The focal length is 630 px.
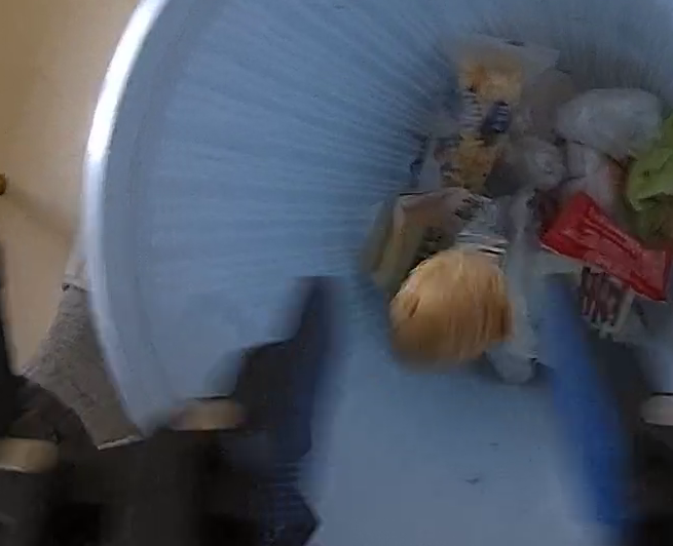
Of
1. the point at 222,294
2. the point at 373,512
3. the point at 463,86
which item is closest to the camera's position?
the point at 373,512

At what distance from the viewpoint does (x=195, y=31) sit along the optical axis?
0.706ft

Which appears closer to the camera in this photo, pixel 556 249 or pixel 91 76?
pixel 556 249

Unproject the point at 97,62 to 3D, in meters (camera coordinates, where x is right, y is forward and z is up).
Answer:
(-0.240, 0.564, 0.192)

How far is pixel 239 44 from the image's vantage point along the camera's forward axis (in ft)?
0.77

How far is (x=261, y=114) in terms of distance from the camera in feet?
0.88

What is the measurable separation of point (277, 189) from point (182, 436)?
21.2 cm

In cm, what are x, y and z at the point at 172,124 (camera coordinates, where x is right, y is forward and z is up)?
(-6.3, 23.0, 5.3)

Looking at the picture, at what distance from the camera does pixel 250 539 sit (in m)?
0.09

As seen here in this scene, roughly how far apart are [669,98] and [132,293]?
27.1cm

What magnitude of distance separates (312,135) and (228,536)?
0.783 feet

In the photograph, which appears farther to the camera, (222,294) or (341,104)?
(341,104)

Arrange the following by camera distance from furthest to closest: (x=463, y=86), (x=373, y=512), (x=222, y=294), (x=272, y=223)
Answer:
(x=463, y=86) > (x=272, y=223) > (x=222, y=294) > (x=373, y=512)

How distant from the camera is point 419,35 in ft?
0.99

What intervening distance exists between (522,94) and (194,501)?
12.00 inches

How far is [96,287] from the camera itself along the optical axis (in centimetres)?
20.7

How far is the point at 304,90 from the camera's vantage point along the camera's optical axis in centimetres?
28.0

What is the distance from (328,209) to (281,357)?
22.3cm

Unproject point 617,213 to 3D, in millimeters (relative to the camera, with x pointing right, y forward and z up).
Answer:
(153, 323, 29)

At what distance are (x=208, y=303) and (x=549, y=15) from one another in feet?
0.69

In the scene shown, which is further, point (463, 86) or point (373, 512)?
point (463, 86)

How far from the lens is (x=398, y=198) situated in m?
0.36

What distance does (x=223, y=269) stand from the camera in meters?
0.27
